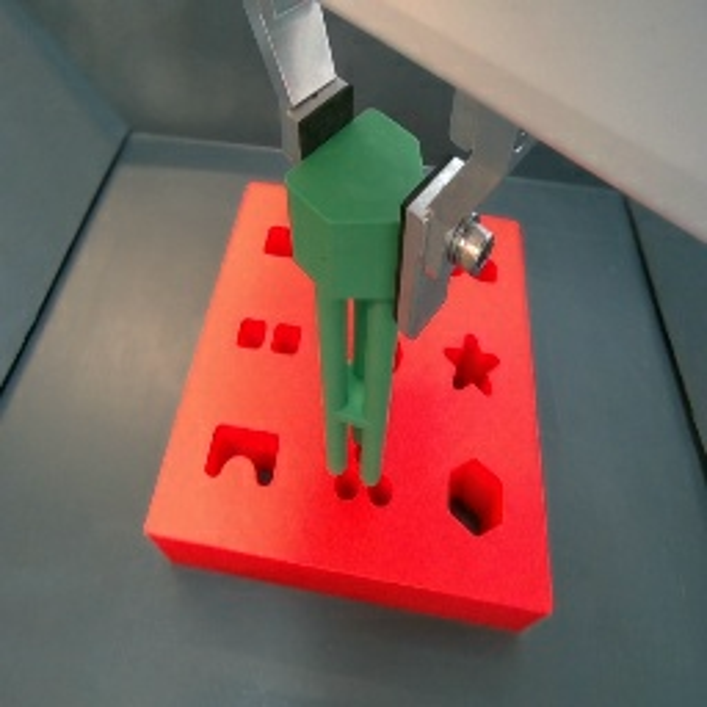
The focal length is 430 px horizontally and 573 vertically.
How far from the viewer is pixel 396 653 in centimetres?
25.9

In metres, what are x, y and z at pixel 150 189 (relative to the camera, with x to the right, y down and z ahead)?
(-0.194, -0.123, 0.426)

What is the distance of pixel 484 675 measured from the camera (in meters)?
0.26

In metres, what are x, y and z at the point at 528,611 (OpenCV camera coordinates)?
(0.098, 0.104, 0.228)

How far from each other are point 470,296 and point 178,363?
229 mm

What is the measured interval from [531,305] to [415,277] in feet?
0.94

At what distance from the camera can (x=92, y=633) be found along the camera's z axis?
0.26 m

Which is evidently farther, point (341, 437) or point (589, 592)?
point (589, 592)

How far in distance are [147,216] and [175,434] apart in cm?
21.6

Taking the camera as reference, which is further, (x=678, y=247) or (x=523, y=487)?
(x=678, y=247)

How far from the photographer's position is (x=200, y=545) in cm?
23.8

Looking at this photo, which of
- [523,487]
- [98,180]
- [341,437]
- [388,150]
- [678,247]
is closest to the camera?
[388,150]

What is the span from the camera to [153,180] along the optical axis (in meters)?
0.43

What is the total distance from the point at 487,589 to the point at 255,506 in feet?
0.43

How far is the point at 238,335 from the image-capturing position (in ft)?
0.98

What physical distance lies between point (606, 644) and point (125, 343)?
37.8cm

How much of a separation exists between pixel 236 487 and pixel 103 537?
107 millimetres

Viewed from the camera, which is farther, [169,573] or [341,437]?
[169,573]

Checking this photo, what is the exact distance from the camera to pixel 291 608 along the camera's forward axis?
0.880 feet

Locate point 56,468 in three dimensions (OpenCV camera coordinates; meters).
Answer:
(-0.204, 0.061, 0.302)

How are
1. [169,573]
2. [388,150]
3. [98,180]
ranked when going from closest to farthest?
[388,150] → [169,573] → [98,180]

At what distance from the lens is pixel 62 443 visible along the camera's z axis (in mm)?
310

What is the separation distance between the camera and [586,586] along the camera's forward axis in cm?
27.9
